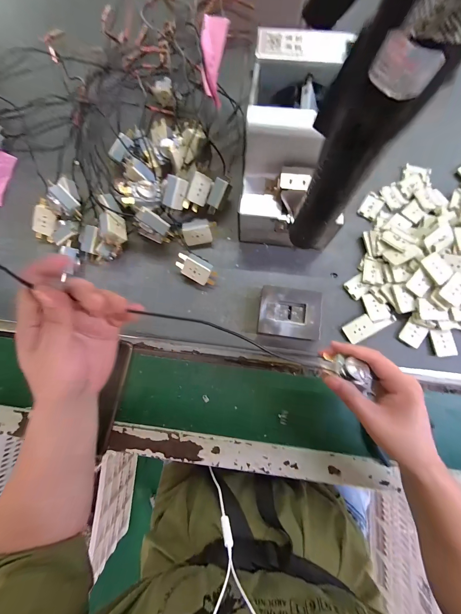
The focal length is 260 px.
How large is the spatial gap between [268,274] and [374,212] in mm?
183

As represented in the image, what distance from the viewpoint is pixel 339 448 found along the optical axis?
0.358 metres

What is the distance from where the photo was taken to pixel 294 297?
345 mm

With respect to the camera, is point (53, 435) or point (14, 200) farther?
point (14, 200)

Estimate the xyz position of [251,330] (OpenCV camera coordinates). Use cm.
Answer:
(2.9, 3.3, 36.7)

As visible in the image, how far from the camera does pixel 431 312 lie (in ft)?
1.094

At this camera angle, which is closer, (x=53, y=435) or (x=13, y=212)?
(x=53, y=435)

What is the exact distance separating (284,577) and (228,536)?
0.094m

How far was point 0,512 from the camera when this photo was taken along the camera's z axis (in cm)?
26.0

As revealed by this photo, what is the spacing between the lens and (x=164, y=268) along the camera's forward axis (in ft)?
1.267

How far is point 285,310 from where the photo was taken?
1.152 feet

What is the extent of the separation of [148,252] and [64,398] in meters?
0.230

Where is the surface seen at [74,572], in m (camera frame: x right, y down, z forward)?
(-0.161, 0.273, 0.265)

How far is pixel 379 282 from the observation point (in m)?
0.356

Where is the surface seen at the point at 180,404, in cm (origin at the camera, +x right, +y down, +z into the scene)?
(-7.3, 14.3, 37.9)

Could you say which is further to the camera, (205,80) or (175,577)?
(205,80)

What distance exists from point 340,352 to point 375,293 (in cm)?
13.6

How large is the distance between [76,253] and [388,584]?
1047 mm

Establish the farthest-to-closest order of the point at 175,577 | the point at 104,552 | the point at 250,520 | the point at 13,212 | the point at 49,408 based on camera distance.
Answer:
the point at 104,552 > the point at 13,212 > the point at 250,520 > the point at 175,577 > the point at 49,408

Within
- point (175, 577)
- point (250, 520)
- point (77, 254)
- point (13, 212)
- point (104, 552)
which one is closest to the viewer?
point (175, 577)

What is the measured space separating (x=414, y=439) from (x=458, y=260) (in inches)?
9.15

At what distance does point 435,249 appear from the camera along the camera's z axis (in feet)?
1.103

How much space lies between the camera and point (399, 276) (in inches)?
13.63
